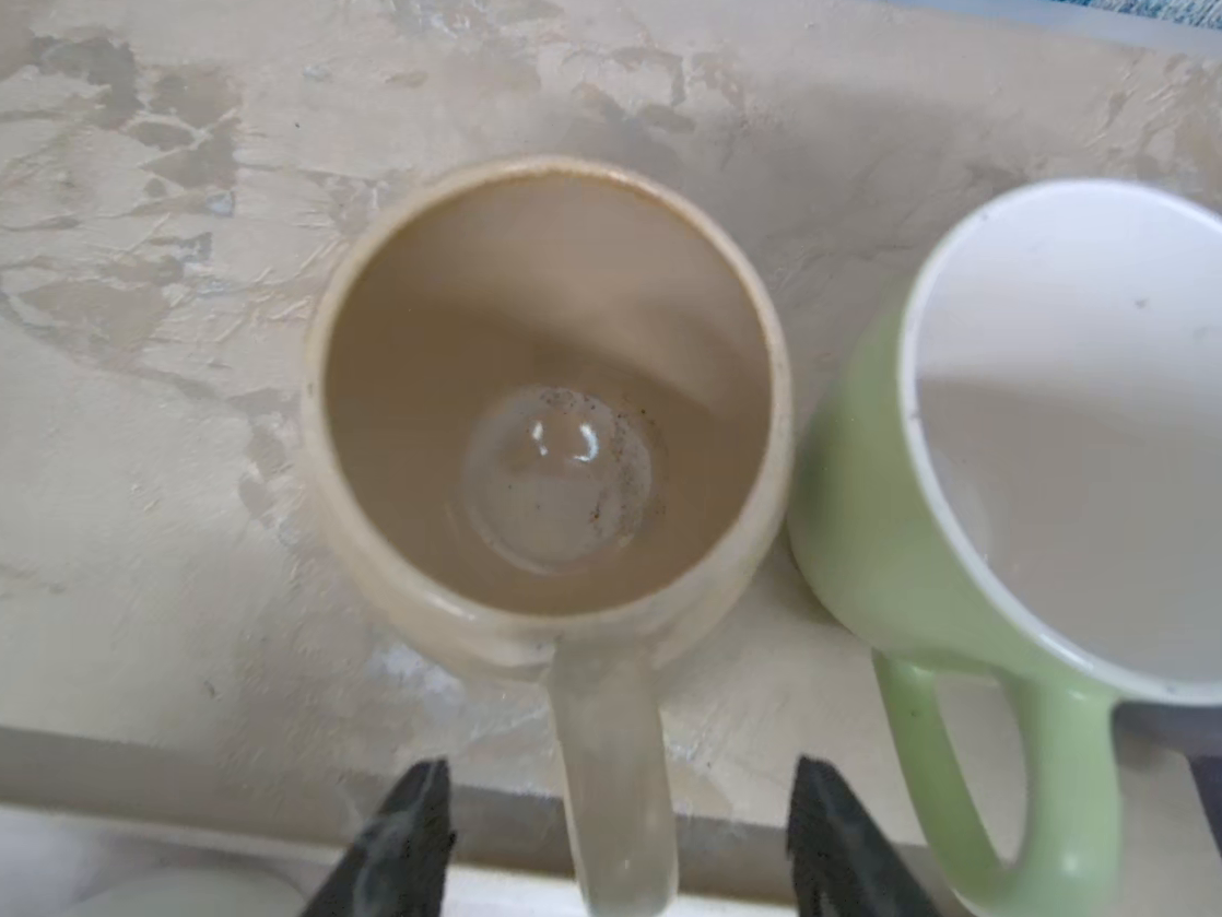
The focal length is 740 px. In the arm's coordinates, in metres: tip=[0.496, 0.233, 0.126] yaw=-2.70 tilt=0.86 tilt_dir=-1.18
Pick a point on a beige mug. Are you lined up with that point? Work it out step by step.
Beige mug: at (550, 430)
Going straight down, the gripper lands at: (614, 801)
Gap right in the picture ~ -0.017 m
Gap up in the picture ~ 0.086 m
Picture right, in the arm's axes = (cos(yaw), sin(yaw)) = (cos(-2.70), sin(-2.70)) = (-0.904, -0.427)
Picture up, in the arm's axes = (-sin(yaw), cos(yaw)) = (0.427, -0.904)
Move = gap right * picture right + gap up * picture up = -0.017 * (-0.904, -0.427) + 0.086 * (0.427, -0.904) = (0.052, -0.070) m
Goal = tip + move = (0.496, 0.233) + (0.052, -0.070) = (0.548, 0.163) m
Length of the move = sqrt(0.052**2 + (-0.070)**2) = 0.087 m
Lined up (within 0.02 m)? 0.087 >= 0.02, so no
